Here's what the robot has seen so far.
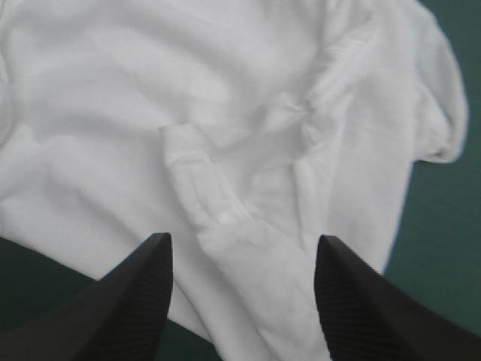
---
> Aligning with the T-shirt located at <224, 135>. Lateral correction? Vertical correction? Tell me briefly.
0.012 metres left and 0.001 metres up, then it's aligned.
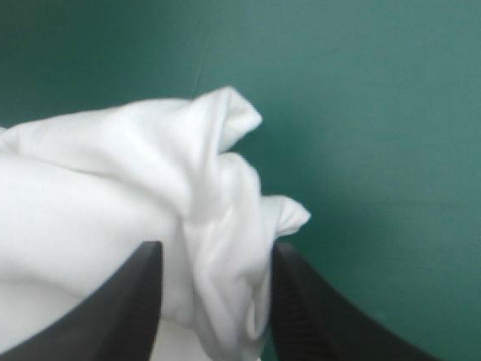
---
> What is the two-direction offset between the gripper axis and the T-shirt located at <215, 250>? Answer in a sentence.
Move 0.000 metres right and 0.007 metres up.
